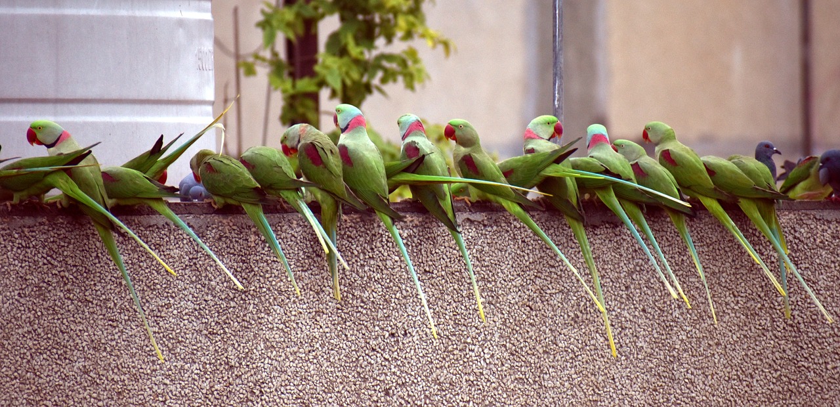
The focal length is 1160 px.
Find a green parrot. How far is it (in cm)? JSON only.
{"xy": [88, 199], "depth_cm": 230.9}
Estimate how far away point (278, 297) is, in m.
2.504
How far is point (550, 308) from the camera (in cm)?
265.7
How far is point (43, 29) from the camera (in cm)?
284.3
